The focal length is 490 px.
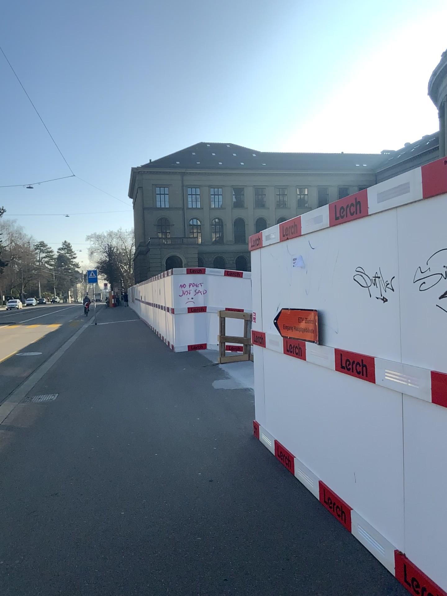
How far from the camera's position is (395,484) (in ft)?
8.46

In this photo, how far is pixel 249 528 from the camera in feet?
10.4

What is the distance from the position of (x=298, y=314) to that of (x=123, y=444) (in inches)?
88.7

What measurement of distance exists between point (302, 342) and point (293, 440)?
0.95 m

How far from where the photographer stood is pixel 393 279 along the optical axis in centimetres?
258

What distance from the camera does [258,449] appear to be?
4.67m

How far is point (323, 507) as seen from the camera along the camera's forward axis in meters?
3.34

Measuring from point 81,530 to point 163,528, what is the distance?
54 cm

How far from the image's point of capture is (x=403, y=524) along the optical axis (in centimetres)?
251

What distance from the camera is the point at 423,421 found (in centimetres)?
234

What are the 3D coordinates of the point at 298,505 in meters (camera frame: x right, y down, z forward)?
(0.53, 1.49, 3.45)

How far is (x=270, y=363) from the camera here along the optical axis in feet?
15.5

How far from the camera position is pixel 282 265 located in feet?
14.7

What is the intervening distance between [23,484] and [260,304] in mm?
2583

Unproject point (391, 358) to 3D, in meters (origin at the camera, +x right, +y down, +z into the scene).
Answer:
(0.89, 0.35, 2.62)

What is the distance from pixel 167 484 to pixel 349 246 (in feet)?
7.67

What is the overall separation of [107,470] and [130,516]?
92 centimetres

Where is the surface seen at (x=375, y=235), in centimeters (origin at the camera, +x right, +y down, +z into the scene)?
(85, -31, 275)
